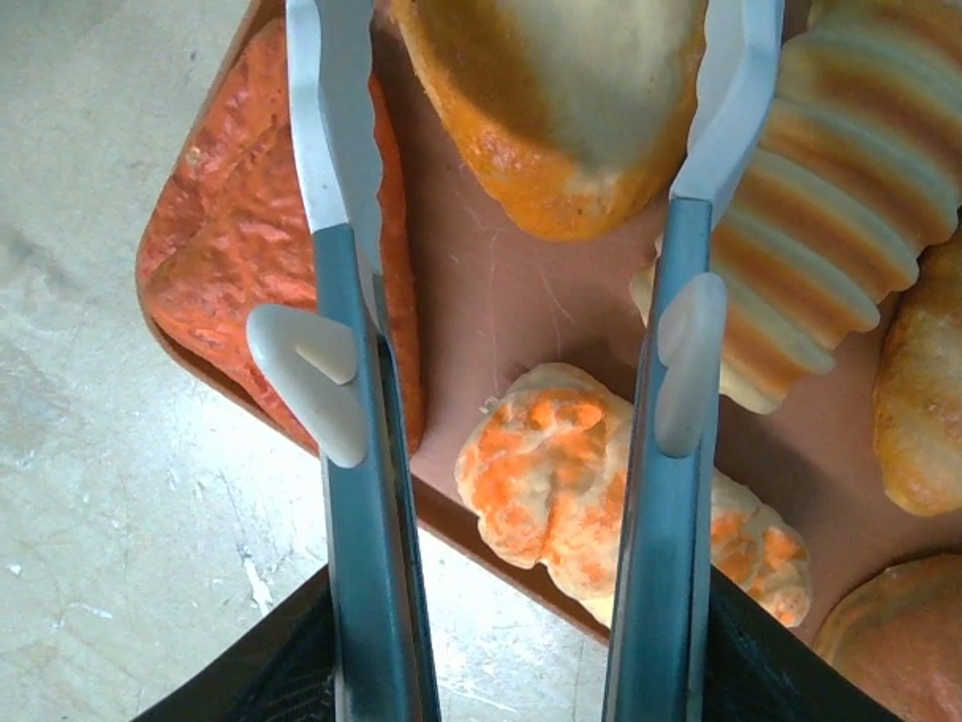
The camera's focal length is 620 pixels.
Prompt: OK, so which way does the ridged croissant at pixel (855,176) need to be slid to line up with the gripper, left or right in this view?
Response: left

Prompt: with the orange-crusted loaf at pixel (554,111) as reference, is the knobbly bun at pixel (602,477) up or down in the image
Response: down

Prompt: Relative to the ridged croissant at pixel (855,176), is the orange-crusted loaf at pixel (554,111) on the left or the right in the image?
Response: left

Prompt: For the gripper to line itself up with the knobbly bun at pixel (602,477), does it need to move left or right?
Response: right

